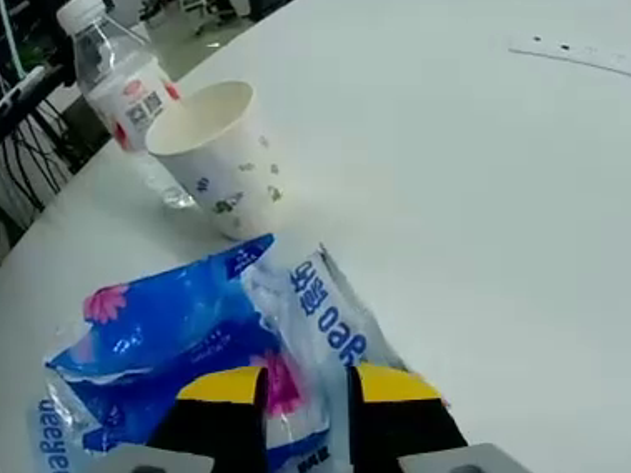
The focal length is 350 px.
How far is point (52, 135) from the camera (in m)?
1.205
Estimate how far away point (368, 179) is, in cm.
22.2
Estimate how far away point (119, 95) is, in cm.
19.2
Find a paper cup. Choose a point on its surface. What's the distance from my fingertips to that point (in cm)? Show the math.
Where the fingertips would meet: pixel (325, 354), depth ≈ 12.8 cm
Paper cup: pixel (220, 112), depth ≈ 19.9 cm
Ahead = object depth - fingertip depth = 19.9 - 12.8 = 7.1 cm
Right of the fingertips ≈ -5.5 cm
Down from the fingertips ≈ -11.3 cm
Distance = √(ahead² + right² + down²) = √(7.1² + (-5.5)² + (-11.3)²) = 14.4 cm
